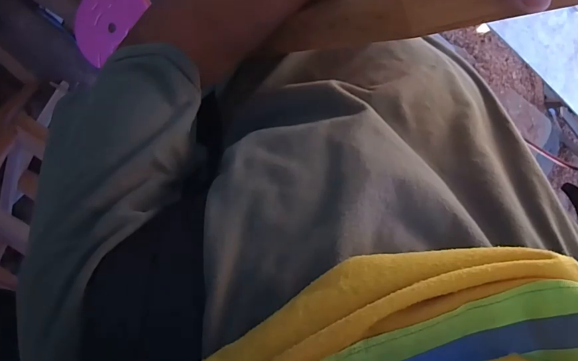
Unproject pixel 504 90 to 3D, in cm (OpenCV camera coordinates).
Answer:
(94.3, -38.1, 157.9)

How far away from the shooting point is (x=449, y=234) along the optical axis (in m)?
0.21

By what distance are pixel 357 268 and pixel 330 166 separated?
74mm

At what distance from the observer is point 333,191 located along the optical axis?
0.21 metres

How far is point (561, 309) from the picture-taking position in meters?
0.13

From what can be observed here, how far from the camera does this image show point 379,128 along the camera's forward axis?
250 mm

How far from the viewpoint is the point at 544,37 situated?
1.855 ft

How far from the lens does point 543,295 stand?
5.50 inches

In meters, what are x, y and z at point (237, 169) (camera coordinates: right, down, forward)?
(-0.028, -0.005, 0.221)

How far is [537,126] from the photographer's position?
1695mm

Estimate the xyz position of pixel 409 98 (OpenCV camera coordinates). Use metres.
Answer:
(0.092, -0.063, 0.298)

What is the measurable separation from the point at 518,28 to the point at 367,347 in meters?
0.62

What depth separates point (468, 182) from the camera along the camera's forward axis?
10.07 inches

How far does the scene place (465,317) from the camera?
0.15m
